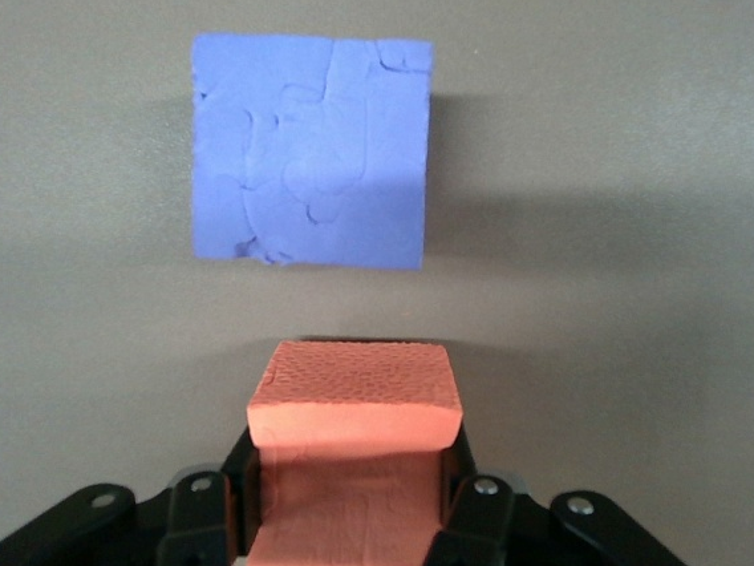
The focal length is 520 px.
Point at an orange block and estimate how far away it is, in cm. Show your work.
Location: (353, 420)
Edge pixels: (261, 460), (439, 461)
Size in the image = √((439 - 261)² + (461 - 460)²) = 178 px
Actual size ≈ 4.7 cm
Distance = focal length · actual size / size in the image = 520 · 4.7 / 178 = 13.7 cm
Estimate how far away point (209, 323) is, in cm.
20.0
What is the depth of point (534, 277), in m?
0.196
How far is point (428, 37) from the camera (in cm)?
18.5
